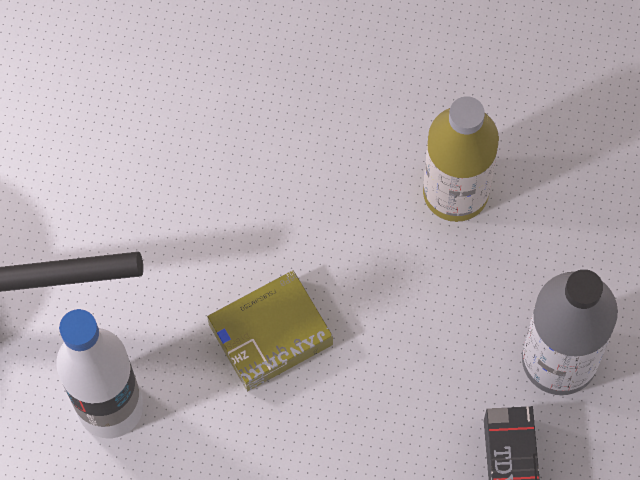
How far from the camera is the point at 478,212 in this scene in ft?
6.041

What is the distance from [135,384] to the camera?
171.7cm

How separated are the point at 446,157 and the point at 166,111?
0.310m

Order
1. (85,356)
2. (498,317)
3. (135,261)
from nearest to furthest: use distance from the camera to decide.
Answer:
(85,356) < (135,261) < (498,317)

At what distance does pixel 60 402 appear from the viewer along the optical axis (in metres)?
1.786

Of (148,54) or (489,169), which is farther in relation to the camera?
(148,54)

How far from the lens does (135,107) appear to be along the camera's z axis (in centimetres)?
188.9

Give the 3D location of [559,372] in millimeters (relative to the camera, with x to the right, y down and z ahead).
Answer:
(209, 116, 1720)

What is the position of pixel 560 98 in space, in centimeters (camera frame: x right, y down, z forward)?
(23.1, -13.6, 188.7)

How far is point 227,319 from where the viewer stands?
1783 millimetres

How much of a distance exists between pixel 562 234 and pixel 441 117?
191 mm

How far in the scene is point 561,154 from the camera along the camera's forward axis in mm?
1866

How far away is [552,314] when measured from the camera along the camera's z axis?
1.645 m

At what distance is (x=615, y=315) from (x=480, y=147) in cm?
18.9

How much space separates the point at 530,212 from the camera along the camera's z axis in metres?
1.846

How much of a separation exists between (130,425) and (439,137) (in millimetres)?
377

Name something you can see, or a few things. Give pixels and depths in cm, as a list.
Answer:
- bottle (460,161): 172.0 cm

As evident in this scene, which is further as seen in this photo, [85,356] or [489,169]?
[489,169]
